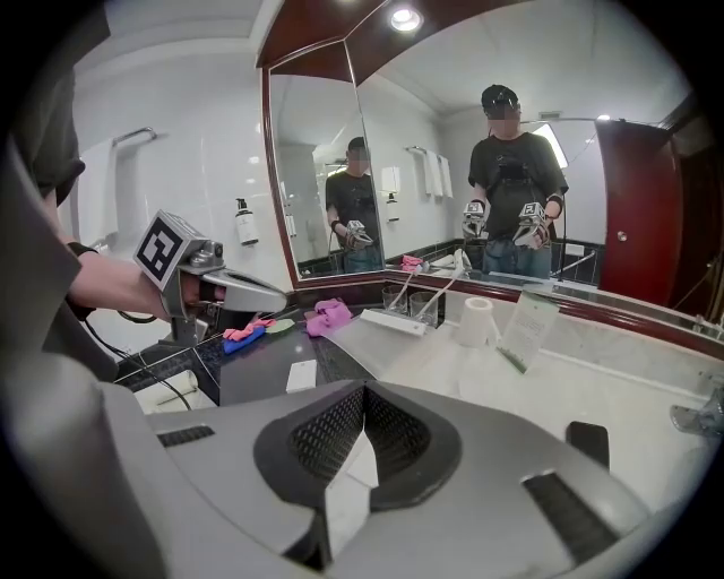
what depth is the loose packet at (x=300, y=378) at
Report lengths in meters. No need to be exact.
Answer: 0.34
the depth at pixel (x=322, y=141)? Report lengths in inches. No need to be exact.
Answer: 20
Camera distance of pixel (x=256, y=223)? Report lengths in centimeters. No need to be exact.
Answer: 55
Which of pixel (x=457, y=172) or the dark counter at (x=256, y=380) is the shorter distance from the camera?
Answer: dark counter at (x=256, y=380)
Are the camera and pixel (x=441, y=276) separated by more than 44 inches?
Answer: Nope.
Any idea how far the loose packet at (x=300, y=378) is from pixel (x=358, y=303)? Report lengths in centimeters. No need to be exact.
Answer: 39
